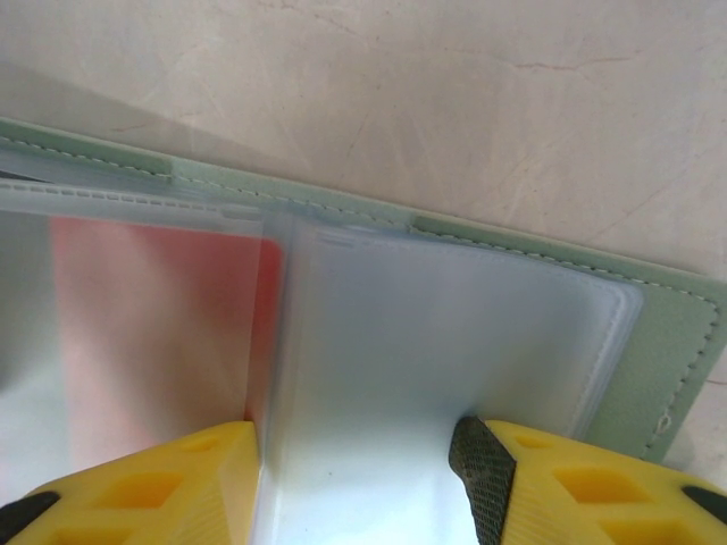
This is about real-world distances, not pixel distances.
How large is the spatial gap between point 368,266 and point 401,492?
0.052m

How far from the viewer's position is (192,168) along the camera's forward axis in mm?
79

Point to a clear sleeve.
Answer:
(454,340)

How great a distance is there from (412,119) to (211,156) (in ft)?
0.118

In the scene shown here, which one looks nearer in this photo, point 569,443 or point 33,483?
point 569,443

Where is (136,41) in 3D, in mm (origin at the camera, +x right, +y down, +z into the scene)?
(-37, -39, 74)

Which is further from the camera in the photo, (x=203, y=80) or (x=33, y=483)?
(x=33, y=483)

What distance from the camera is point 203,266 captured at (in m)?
0.083

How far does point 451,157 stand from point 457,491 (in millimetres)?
69

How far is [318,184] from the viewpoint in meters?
0.080

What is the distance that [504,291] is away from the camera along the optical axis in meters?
0.076

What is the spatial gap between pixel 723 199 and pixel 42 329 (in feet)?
0.421

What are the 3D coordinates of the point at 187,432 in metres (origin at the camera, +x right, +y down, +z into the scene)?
(-0.036, 0.033, 0.093)

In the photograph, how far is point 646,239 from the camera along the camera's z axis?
0.077m

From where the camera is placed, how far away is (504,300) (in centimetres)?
7.6

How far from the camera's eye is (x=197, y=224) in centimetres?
8.0

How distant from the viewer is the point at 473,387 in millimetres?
83
